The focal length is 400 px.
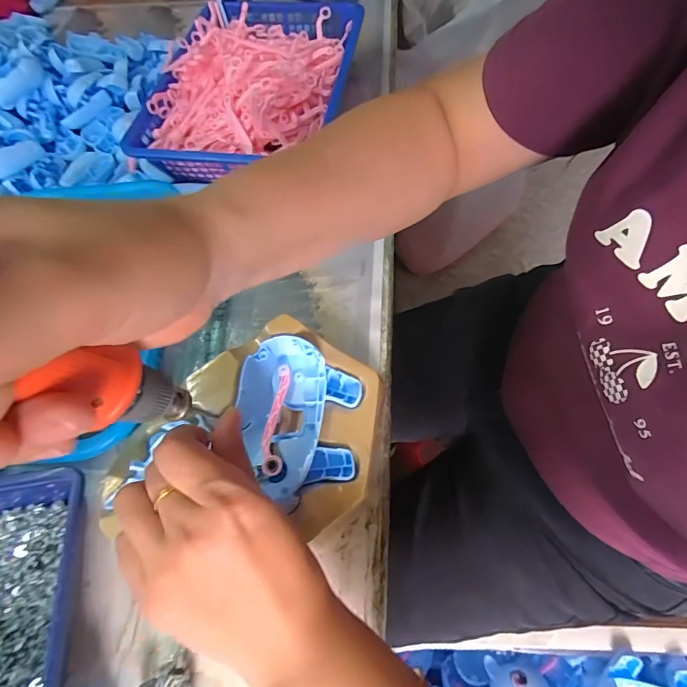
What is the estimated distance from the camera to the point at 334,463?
0.296 metres

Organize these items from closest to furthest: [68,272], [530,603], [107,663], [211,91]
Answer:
[68,272] < [107,663] < [530,603] < [211,91]

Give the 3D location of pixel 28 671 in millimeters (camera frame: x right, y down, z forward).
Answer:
(-194, 202, 271)

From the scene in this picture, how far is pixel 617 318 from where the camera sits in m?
0.205

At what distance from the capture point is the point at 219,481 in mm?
196

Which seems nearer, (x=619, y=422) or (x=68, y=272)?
(x=68, y=272)

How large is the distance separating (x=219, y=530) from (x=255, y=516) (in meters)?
0.017

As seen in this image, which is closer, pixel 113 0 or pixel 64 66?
pixel 64 66

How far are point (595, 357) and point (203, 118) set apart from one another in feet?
1.424

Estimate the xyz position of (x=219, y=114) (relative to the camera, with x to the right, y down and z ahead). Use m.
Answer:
(-0.130, -0.244, 0.424)

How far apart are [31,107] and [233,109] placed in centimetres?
28.7

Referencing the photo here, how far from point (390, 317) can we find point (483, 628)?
31.8 cm

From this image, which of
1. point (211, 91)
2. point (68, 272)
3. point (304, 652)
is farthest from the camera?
point (211, 91)

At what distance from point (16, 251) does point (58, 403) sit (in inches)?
1.66

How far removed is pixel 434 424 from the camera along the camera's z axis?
1.601 feet

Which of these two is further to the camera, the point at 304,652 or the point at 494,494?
the point at 494,494

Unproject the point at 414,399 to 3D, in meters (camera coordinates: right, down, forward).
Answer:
(0.089, 0.068, 0.497)

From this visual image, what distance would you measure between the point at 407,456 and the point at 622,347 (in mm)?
382

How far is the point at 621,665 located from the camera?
0.459 meters

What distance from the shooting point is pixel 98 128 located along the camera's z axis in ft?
1.674

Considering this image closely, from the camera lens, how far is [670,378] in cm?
18.0

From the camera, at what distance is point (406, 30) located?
0.922 metres

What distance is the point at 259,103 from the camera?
16.37 inches
